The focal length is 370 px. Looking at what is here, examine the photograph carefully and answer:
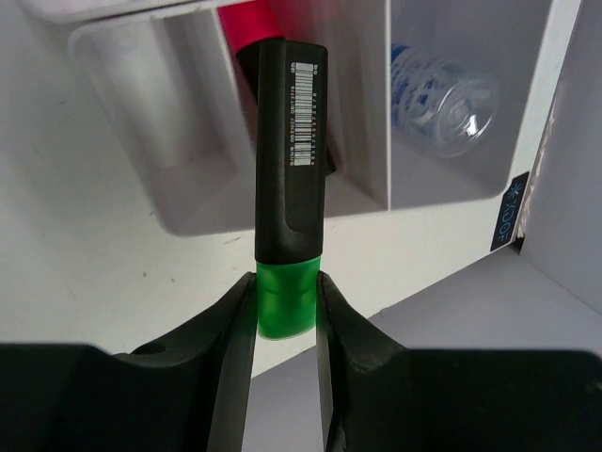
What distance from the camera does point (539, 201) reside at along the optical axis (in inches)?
18.15

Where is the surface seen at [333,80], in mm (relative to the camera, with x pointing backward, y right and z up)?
(-166, 14, 68)

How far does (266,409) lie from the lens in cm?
42.0

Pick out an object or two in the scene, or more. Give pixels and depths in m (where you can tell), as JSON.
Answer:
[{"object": "pink marker", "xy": [246, 24], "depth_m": 0.168}, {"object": "black marker", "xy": [292, 151], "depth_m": 0.121}, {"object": "clear tube", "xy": [442, 89]}]

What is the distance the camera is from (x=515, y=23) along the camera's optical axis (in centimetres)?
12.2

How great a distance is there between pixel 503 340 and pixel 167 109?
43.9cm

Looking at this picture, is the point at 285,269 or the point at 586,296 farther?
the point at 586,296

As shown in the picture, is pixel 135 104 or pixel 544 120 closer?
pixel 135 104

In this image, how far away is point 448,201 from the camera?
16.8cm

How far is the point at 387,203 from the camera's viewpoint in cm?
16.2

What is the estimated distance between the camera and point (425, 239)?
39.5 centimetres

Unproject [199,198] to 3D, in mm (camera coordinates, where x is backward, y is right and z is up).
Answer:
(-199, -55, 18)

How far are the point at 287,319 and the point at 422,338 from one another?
0.371 meters

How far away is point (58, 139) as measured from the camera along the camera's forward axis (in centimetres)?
19.7

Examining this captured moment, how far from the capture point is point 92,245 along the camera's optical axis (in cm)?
24.0

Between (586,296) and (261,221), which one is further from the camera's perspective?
(586,296)

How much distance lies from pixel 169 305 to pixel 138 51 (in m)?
0.188

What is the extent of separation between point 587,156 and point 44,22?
47.2cm
